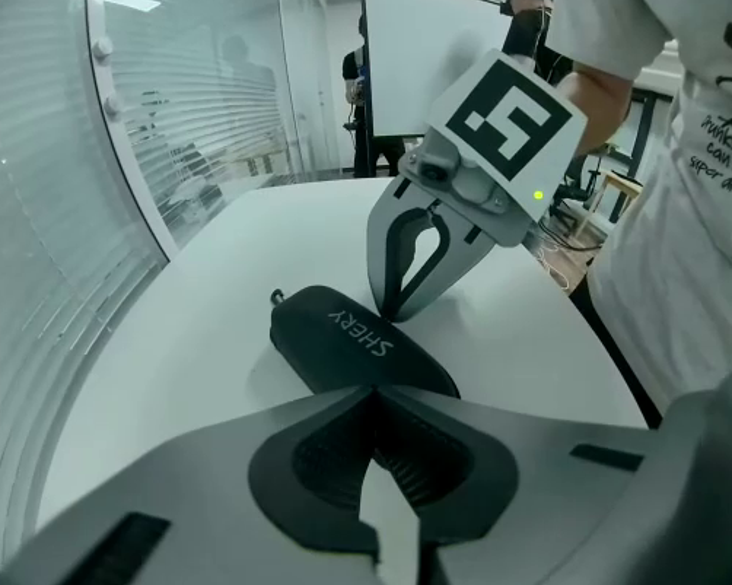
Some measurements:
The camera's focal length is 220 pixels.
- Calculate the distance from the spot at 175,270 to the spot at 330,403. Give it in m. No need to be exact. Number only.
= 0.37
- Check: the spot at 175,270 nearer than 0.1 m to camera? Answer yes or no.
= No
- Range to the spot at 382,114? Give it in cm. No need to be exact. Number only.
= 96
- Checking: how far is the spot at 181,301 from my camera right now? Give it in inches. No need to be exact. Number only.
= 10
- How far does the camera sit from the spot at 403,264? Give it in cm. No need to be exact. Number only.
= 19
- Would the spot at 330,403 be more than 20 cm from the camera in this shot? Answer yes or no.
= No
